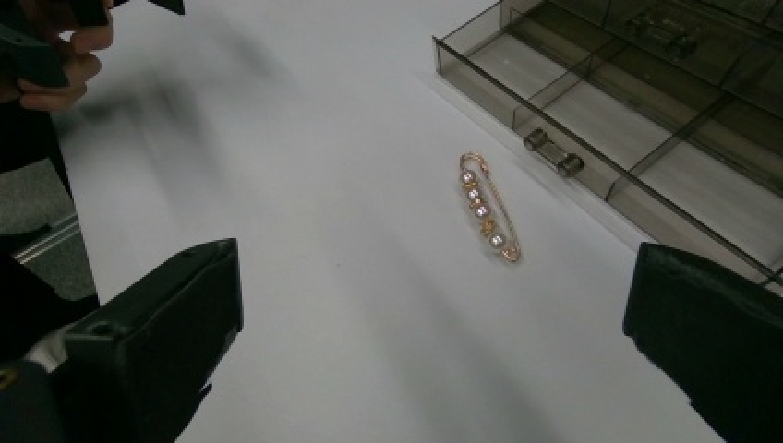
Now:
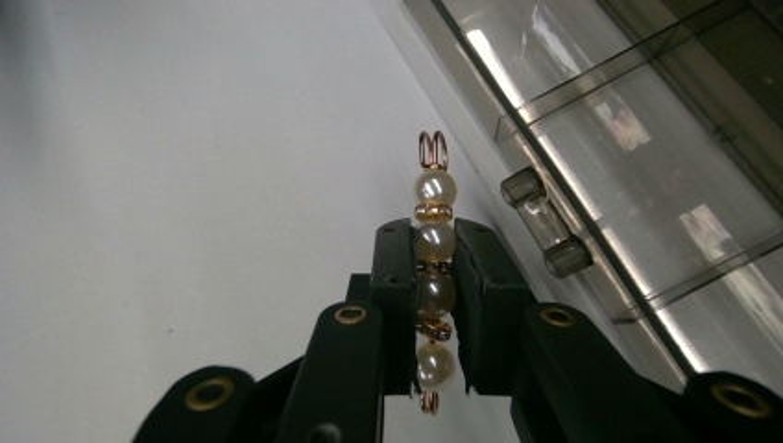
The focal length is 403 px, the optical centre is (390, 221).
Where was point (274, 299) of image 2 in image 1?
[404, 233]
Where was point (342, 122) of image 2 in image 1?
[418, 137]
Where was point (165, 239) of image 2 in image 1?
[322, 217]
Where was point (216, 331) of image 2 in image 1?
[371, 258]
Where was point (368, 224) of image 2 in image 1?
[450, 183]
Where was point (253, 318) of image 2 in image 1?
[393, 246]
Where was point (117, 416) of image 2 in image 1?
[316, 320]
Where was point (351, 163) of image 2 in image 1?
[430, 156]
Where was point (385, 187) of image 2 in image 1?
[454, 163]
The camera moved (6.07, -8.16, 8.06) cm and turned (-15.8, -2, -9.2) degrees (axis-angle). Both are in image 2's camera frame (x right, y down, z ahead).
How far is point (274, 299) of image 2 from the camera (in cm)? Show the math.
Same point in image 1: (404, 233)
Lens distortion: small
Corrected for the turn = (404, 233) rotated by (15.8, 2, 9.2) degrees = (426, 124)
Shift in y = 124 - 299 = -175 px
Pixels from centre = 124 - 221 = -97 px
Depth = (focal length × move down - pixels from centre × move ahead) / shift = (403 × (-8.16) - (-97) × 8.06) / (-175) = (-3288.48 - (-781.82)) / (-175) = -2506.66 / (-175) = 14.3 cm
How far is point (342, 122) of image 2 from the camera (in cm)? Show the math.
Same point in image 1: (418, 137)
Lens distortion: small
Corrected for the turn = (418, 137) rotated by (15.8, 2, 9.2) degrees = (460, 18)
Shift in x = 460 - 342 = 118 px
Pixels from centre = 460 - 390 = 70 px
Depth = (focal length × move right - pixels from centre × move ahead) / shift = (403 × 6.07 - 70 × 8.06) / 118 = (2446.21 - 564.2) / 118 = 1882.01 / 118 = 15.9 cm
